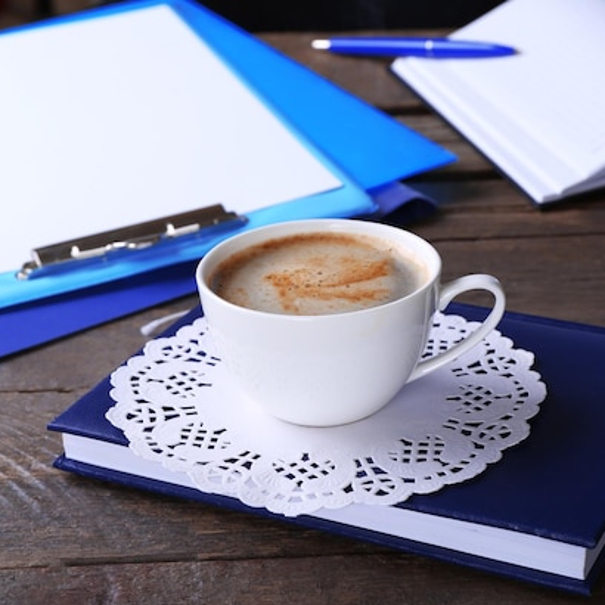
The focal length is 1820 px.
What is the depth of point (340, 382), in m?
0.646
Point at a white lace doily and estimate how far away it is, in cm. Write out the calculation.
Location: (337, 456)
Edge pixels: (112, 424), (526, 424)
Span in the image = 526 - 112 = 414 px
Physical span ≈ 15.2 cm
Depth = focal length × physical span / span in the image = 1820 × 15.2 / 414 = 66.8 cm
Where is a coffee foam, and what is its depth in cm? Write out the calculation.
Location: (317, 275)
Edge pixels: (211, 279), (424, 270)
Span in the image = √((424 - 211)² + (279 - 270)²) = 213 px
Physical span ≈ 7.9 cm
Depth = focal length × physical span / span in the image = 1820 × 7.9 / 213 = 67.5 cm
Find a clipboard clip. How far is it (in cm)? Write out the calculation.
Location: (129, 239)
Edge pixels: (16, 275), (241, 216)
Span in the image = √((241 - 16)² + (275 - 216)²) = 233 px
Physical span ≈ 11.0 cm
Depth = focal length × physical span / span in the image = 1820 × 11.0 / 233 = 85.9 cm
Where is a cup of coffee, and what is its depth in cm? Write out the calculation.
Location: (328, 315)
Edge pixels: (207, 317), (502, 312)
Span in the image = √((502 - 207)² + (317 - 312)²) = 295 px
Physical span ≈ 10.7 cm
Depth = focal length × physical span / span in the image = 1820 × 10.7 / 295 = 66.0 cm
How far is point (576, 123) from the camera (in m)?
1.002
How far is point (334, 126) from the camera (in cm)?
102.3
